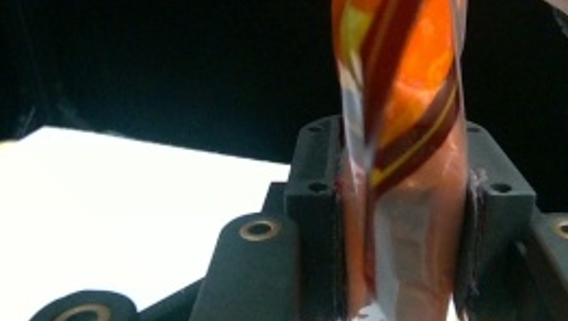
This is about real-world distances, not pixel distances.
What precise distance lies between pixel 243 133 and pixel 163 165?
757 mm

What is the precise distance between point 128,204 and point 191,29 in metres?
0.836

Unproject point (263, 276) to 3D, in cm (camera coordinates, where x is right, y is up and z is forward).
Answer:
(-0.3, -1.5, 6.4)

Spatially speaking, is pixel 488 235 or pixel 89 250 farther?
pixel 89 250

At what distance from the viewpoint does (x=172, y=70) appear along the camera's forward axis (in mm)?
1296

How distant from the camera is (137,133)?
144.1 cm

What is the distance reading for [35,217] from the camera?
0.461 metres

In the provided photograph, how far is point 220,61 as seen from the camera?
1.226 metres

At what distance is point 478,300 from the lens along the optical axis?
0.256 ft

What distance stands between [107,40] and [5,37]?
0.902 feet

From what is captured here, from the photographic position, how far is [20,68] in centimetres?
140.5

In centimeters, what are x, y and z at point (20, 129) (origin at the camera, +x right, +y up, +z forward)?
(-77.0, 9.5, 149.2)

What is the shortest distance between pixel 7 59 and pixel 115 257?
1.207 metres

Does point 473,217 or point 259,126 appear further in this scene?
point 259,126

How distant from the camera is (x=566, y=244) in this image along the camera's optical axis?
0.212 feet

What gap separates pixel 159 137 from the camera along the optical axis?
1416 millimetres

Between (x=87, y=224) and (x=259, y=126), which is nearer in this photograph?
(x=87, y=224)
